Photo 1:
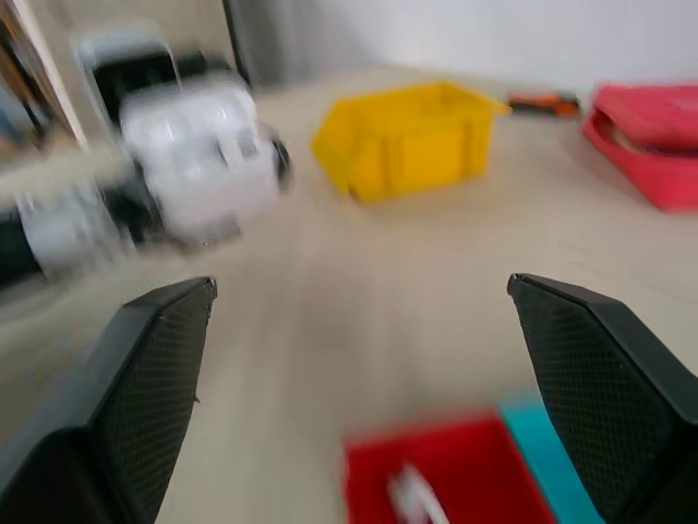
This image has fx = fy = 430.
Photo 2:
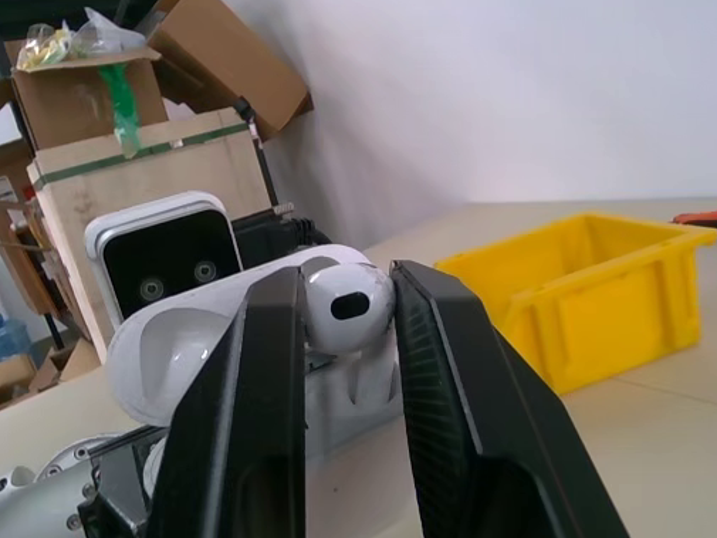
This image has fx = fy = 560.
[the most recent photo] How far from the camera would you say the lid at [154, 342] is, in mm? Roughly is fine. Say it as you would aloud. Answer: one hundred three millimetres
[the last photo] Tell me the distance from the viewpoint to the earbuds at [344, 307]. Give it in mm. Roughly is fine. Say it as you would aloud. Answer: ninety-three millimetres
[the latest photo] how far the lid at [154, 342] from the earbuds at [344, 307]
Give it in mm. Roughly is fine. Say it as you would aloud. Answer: thirty-eight millimetres
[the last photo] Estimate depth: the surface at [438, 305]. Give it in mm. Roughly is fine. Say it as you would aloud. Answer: seventy-eight millimetres
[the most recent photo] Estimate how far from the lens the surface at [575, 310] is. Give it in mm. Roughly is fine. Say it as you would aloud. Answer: three hundred sixty-eight millimetres
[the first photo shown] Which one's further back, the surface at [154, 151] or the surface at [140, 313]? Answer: the surface at [154, 151]
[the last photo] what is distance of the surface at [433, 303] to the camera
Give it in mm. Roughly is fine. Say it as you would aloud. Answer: seventy-eight millimetres
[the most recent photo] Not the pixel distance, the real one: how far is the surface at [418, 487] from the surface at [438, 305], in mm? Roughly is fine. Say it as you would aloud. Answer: twenty-four millimetres
